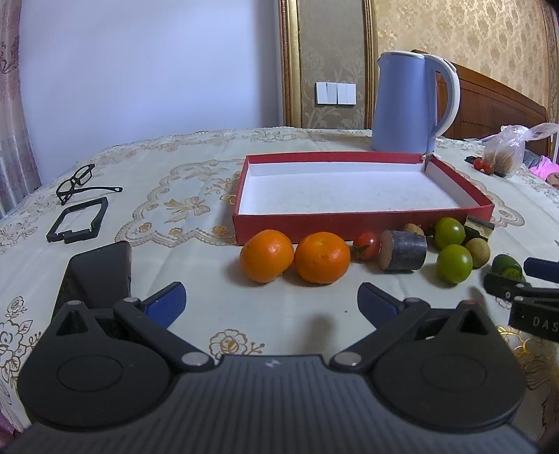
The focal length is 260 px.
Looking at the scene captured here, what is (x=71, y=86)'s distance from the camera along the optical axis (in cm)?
77.1

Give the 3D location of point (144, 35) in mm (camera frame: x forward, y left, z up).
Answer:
(762, 514, 750)

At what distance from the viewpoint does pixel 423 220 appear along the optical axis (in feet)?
0.772

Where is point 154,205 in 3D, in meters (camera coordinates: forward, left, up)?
(0.340, 0.165, 0.021)

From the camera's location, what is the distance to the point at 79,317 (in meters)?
0.070

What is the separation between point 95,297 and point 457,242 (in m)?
0.341

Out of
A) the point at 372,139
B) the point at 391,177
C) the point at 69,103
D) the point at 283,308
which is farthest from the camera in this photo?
the point at 69,103

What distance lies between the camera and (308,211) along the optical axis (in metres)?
0.306

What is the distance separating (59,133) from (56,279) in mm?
1093

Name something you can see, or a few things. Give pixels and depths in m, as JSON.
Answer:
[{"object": "cherry tomato", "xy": [366, 245], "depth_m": 0.215}, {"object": "blue kettle", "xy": [409, 105], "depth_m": 0.434}, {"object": "red tray", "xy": [363, 222], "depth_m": 0.237}, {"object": "dark phone", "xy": [98, 269], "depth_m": 0.208}]

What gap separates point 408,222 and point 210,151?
1.481 ft

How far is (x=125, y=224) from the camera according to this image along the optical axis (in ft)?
0.988

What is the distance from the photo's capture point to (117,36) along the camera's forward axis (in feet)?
2.390

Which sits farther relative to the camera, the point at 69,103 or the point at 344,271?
the point at 69,103

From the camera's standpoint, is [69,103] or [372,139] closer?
[372,139]

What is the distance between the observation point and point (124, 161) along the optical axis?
0.562 m

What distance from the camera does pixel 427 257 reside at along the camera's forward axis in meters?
0.220

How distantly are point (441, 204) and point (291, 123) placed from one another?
0.761m
